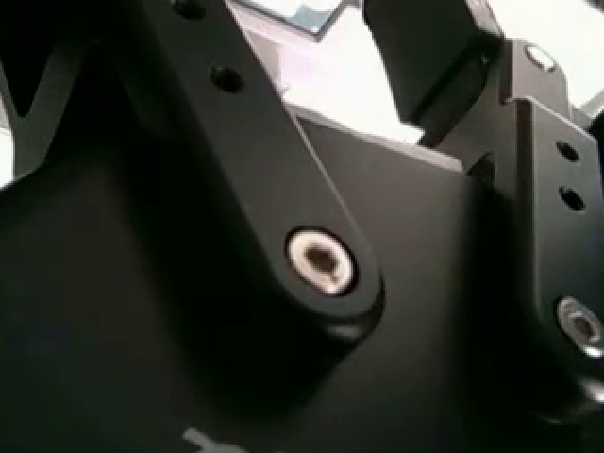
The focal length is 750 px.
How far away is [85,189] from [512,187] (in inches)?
2.15

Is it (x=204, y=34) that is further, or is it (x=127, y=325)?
(x=204, y=34)

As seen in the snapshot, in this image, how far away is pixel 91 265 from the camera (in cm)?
7.0

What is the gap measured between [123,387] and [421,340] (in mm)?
32

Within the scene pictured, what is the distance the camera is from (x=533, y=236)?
0.09 m

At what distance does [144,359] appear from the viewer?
66 mm

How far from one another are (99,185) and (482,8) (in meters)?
0.09

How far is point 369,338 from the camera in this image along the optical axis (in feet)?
0.25

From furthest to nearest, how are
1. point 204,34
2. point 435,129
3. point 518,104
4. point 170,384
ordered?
point 435,129 → point 518,104 → point 204,34 → point 170,384

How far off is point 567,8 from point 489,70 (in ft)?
0.27

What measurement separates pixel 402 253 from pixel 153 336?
33mm

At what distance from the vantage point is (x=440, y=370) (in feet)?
0.26

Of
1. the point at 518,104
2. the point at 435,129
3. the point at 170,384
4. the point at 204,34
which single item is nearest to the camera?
the point at 170,384

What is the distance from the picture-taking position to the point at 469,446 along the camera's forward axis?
0.07 meters

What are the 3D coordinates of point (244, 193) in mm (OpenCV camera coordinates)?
(-6, -3, 73)

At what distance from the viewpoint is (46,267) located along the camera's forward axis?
6.8 cm

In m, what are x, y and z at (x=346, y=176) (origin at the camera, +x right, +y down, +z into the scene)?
(0.005, -0.006, 0.092)

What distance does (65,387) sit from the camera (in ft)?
0.20

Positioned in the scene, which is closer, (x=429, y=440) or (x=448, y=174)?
(x=429, y=440)

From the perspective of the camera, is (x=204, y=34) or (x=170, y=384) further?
(x=204, y=34)

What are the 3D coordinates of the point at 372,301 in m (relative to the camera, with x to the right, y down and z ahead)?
(0.007, 0.007, 0.071)

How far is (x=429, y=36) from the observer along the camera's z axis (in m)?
0.14
